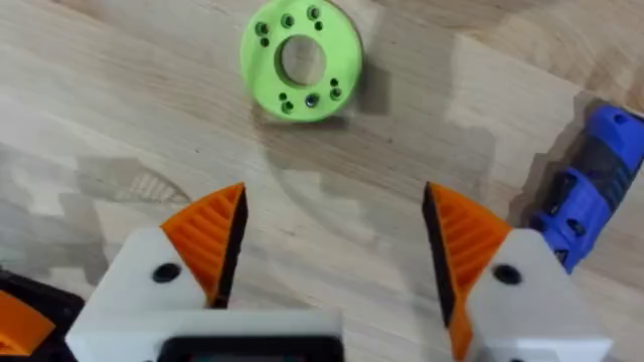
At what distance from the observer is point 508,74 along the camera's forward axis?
27.6 centimetres

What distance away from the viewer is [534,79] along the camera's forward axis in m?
0.276

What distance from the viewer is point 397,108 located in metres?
0.292

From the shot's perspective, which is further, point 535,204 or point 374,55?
point 535,204

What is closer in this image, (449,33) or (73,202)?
(449,33)

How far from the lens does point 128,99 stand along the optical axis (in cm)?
30.5

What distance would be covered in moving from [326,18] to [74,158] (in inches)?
10.11

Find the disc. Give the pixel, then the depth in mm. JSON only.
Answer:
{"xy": [301, 58], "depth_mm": 280}

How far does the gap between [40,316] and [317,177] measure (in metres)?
0.204

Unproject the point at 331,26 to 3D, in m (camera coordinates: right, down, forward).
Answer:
(0.003, -0.103, 0.254)

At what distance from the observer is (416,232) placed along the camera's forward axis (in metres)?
0.334

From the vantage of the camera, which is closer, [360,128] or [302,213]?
[360,128]

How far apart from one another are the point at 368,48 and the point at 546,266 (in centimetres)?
21.4

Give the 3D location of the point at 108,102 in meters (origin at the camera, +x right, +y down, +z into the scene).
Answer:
(-0.183, -0.061, 0.308)

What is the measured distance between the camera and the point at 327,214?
33.4 cm

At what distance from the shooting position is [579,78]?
10.78 inches

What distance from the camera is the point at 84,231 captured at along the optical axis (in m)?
0.362

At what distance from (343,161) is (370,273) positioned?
0.118m
